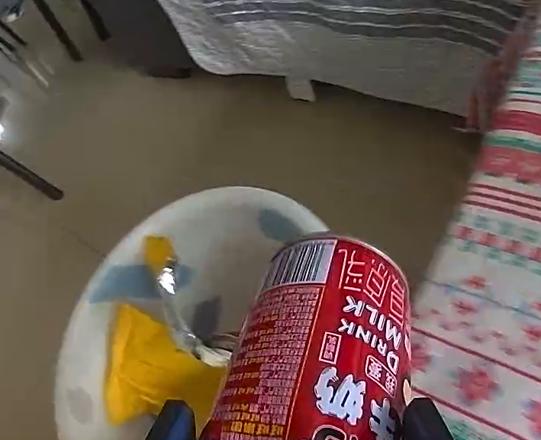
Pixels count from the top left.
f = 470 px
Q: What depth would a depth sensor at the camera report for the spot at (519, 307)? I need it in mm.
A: 152
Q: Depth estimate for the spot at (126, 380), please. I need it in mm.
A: 254
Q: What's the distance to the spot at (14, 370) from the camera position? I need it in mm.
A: 711
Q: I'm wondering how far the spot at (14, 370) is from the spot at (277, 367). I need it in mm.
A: 793
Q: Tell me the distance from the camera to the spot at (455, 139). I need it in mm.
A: 579
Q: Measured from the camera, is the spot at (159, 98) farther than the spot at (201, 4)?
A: yes
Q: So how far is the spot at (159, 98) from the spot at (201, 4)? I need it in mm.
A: 349
